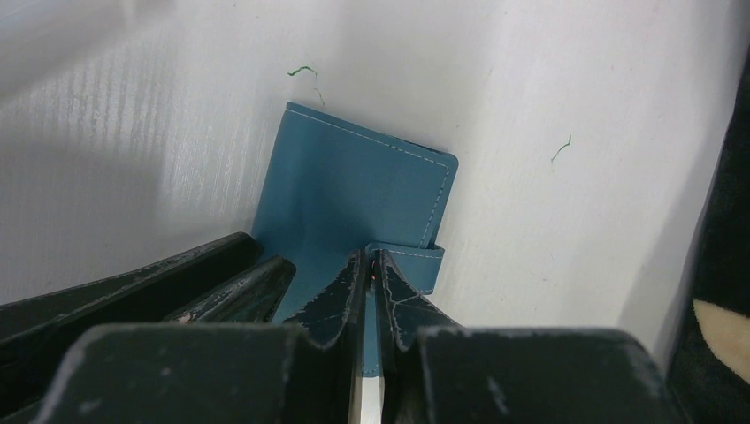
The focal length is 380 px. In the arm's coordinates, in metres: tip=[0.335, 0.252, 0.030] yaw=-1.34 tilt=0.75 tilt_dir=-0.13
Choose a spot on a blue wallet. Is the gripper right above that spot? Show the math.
Blue wallet: pixel (357, 185)
Where the gripper would land: (358, 246)
Offset right in the image ~ 0.000 m
Offset up in the image ~ 0.027 m
Image right, in the arm's axes = (cos(yaw), sin(yaw)) = (cos(-1.34), sin(-1.34)) = (0.229, -0.973)
Image up, in the arm's axes = (-sin(yaw), cos(yaw)) = (0.973, 0.229)
Move = offset right * image right + offset up * image up = 0.000 * (0.229, -0.973) + 0.027 * (0.973, 0.229) = (0.026, 0.006) m
Target = tip + move = (0.335, 0.252) + (0.026, 0.006) = (0.361, 0.258) m
Distance to move = sqrt(0.026**2 + 0.006**2) = 0.027 m
Lined up (within 0.02 m)? 0.027 >= 0.02, so no
